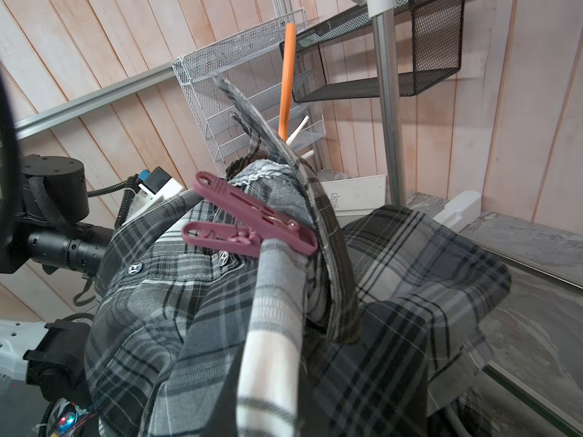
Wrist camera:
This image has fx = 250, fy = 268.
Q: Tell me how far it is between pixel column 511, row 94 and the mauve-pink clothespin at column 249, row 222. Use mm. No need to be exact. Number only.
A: 542
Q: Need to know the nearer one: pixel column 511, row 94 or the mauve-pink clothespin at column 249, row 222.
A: mauve-pink clothespin at column 249, row 222
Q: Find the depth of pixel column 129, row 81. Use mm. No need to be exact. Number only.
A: 536
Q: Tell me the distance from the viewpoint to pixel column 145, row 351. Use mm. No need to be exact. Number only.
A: 161
